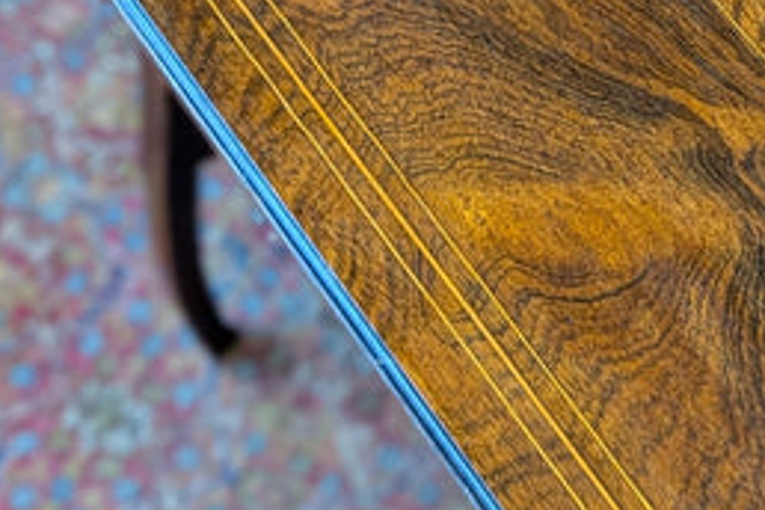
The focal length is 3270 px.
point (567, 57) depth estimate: 157 cm
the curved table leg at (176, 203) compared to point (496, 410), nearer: Point (496, 410)
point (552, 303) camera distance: 152 cm
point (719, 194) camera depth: 155 cm
